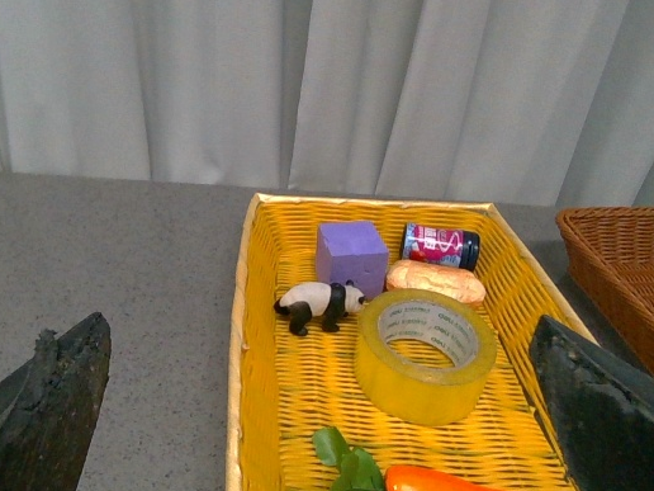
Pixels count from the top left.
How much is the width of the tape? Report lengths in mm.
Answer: approximately 102 millimetres
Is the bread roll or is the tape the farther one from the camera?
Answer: the bread roll
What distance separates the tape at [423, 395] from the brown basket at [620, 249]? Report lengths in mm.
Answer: approximately 391 millimetres
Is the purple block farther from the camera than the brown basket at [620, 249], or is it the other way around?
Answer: the brown basket
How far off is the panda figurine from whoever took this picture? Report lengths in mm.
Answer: approximately 464 millimetres
